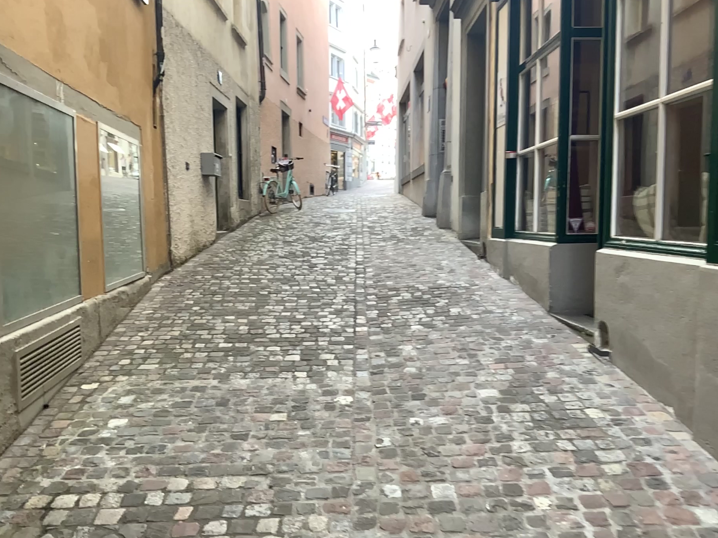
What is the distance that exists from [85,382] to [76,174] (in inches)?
53.5

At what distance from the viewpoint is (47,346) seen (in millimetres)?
3389

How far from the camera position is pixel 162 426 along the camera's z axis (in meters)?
3.13

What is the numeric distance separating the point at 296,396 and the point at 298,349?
78 cm

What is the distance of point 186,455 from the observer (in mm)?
2834

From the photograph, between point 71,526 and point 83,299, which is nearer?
point 71,526

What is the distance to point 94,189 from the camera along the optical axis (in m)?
4.37

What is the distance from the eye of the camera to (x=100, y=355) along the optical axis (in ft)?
13.8

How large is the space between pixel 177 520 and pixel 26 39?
2550mm

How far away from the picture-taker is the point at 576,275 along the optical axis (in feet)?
15.0

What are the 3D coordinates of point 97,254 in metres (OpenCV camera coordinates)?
(-1.83, -0.10, 4.39)

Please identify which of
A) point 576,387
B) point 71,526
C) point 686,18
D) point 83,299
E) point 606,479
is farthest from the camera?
point 83,299

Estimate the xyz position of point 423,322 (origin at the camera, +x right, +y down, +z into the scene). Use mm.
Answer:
(482, 405, 4759)

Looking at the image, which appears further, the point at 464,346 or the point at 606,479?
the point at 464,346

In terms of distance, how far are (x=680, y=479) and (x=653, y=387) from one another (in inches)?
32.6

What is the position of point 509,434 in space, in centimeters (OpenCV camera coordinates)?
(69, 77, 292)

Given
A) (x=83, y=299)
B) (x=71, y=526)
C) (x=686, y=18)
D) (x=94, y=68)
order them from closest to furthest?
(x=71, y=526)
(x=686, y=18)
(x=83, y=299)
(x=94, y=68)

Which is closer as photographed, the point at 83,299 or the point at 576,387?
the point at 576,387

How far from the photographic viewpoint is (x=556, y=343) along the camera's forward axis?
13.6ft

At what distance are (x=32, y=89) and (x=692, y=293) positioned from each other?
3.43 m

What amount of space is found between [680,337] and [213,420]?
2283mm

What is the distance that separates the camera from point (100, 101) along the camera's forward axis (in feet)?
15.0

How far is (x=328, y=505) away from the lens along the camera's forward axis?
2.42 meters
